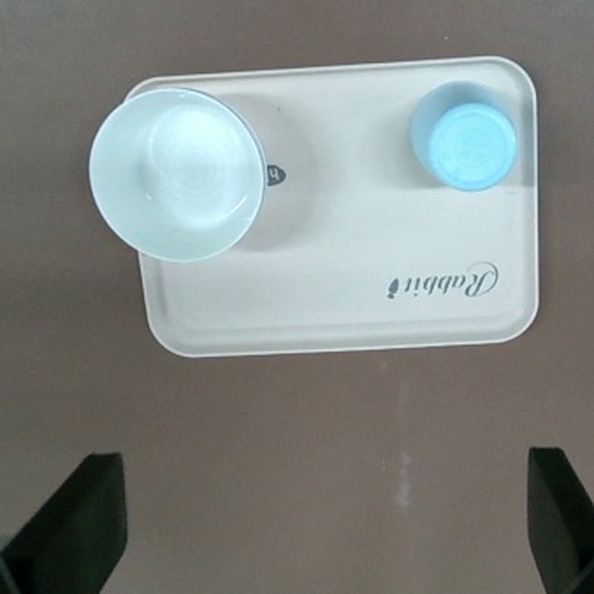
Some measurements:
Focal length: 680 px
How much left-right adjustment before the fingers are lined up with the blue tumbler located at (x=466, y=144), in inches? Return JSON. Positive means right.
Answer:
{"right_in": 2.7}
How far is it, along the gripper's heading, from the fingertips to the blue tumbler located at (x=466, y=144), in inches? Return JSON.
Answer:
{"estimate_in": 10.6}
How far up or down in the gripper frame must the TCP shift to be aligned with the blue tumbler located at (x=466, y=144), in inches? Return JSON. Count down as positive.
Answer:
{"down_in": -3.0}
